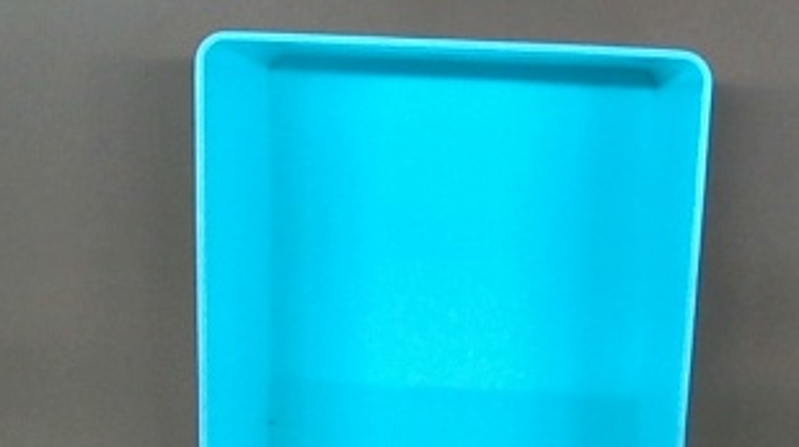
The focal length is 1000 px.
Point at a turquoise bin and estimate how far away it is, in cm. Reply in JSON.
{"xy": [451, 228], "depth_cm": 55.9}
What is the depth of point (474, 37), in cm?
54.7
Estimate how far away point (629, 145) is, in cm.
55.0
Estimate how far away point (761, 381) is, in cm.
56.9
